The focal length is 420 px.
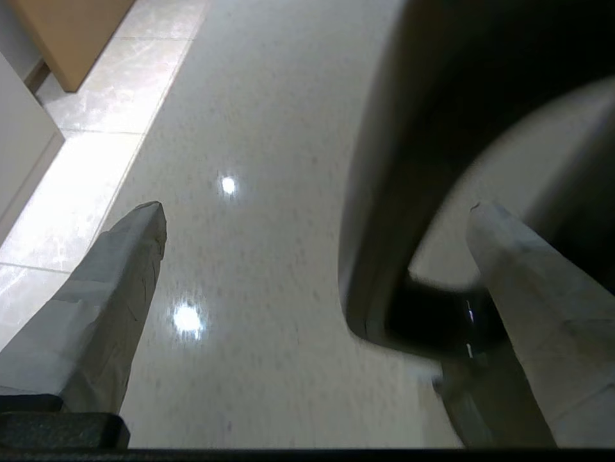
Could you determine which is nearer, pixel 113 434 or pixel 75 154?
pixel 113 434

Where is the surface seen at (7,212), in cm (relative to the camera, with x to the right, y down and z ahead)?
(-104.5, -6.6, 139.2)

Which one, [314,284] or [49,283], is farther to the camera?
[49,283]

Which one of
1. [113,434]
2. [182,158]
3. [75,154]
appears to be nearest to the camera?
[113,434]

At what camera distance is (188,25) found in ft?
7.10

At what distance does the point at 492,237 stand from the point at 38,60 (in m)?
2.10

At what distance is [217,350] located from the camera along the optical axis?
0.25 metres

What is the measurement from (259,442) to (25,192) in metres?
1.62

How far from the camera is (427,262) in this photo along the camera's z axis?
0.926 ft

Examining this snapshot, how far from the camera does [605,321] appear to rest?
0.10m

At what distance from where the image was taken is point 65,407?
7.7 cm

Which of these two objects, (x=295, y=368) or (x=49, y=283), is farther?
(x=49, y=283)

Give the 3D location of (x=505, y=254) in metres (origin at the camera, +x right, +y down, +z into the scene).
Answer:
(0.057, 0.007, 0.125)

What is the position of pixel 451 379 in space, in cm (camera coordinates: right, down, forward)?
(7.2, 7.4, 21.3)

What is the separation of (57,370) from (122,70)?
216.7 cm

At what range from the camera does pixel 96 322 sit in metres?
0.09

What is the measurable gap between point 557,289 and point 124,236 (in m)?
0.12

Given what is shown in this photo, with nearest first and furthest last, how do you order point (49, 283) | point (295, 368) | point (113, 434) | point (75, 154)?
1. point (113, 434)
2. point (295, 368)
3. point (49, 283)
4. point (75, 154)

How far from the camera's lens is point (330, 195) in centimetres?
31.4

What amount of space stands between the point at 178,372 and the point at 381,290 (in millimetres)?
167

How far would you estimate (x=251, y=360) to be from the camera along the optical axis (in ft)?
0.81

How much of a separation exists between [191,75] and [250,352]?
0.28 m

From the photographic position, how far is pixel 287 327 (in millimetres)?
258
